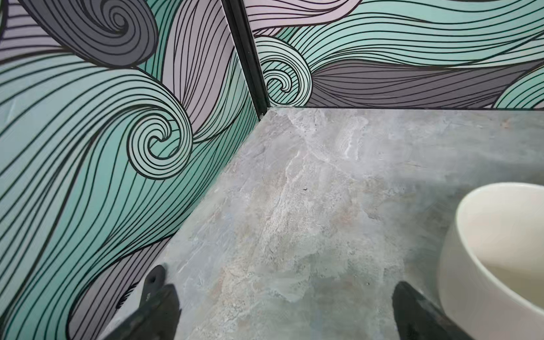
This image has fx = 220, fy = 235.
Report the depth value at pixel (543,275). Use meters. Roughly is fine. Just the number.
0.17
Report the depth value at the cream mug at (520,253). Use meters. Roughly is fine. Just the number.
0.16
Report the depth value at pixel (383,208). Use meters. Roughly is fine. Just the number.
0.26
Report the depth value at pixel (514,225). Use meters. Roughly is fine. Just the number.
0.15
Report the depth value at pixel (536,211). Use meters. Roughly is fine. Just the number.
0.14
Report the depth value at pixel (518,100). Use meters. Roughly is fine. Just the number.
0.34
